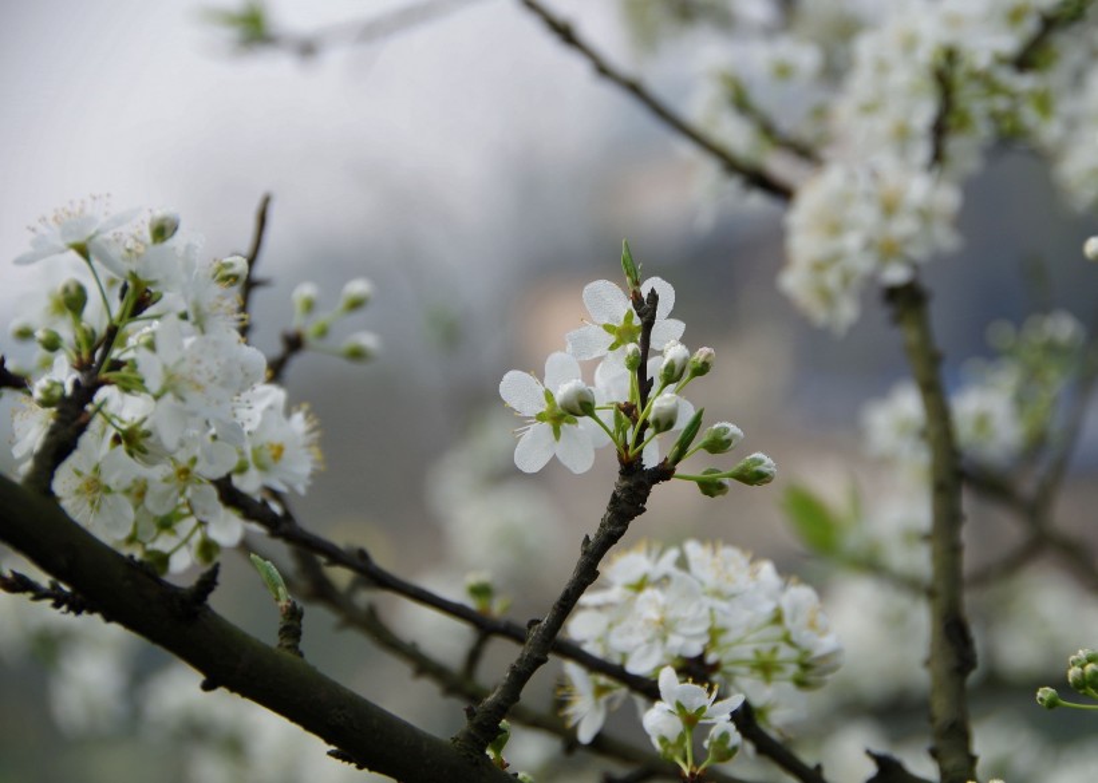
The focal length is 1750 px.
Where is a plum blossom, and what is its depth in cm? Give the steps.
Position in the image: (551, 418)
Endpoints: (530, 374), (572, 471)
Size in the image = sqrt((572 - 530)^2 + (471 - 374)^2) = 106 px
True size ≈ 2.2 cm
Depth = focal length * true size / size in the image = 1750 * 2.2 / 106 = 36.3 cm
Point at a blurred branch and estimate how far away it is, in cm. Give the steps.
Position in the image: (252, 265)
Endpoints: (243, 336), (265, 193)
Size in the image = sqrt((265 - 243)^2 + (336 - 193)^2) = 145 px
True size ≈ 3.6 cm
Depth = focal length * true size / size in the image = 1750 * 3.6 / 145 = 43.4 cm
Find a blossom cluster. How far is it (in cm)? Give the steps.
Position in the image: (623, 392)
Endpoints: (510, 371), (773, 462)
Size in the image = sqrt((773 - 510)^2 + (462 - 371)^2) = 278 px
True size ≈ 5.6 cm
Depth = focal length * true size / size in the image = 1750 * 5.6 / 278 = 35.3 cm
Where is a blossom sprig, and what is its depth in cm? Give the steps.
Position in the image: (700, 631)
Endpoints: (569, 633), (832, 631)
Size in the image = sqrt((832 - 569)^2 + (633 - 631)^2) = 263 px
True size ≈ 6.2 cm
Depth = focal length * true size / size in the image = 1750 * 6.2 / 263 = 41.3 cm
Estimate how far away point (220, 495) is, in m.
0.390
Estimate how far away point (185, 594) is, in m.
0.320
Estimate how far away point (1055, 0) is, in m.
0.598
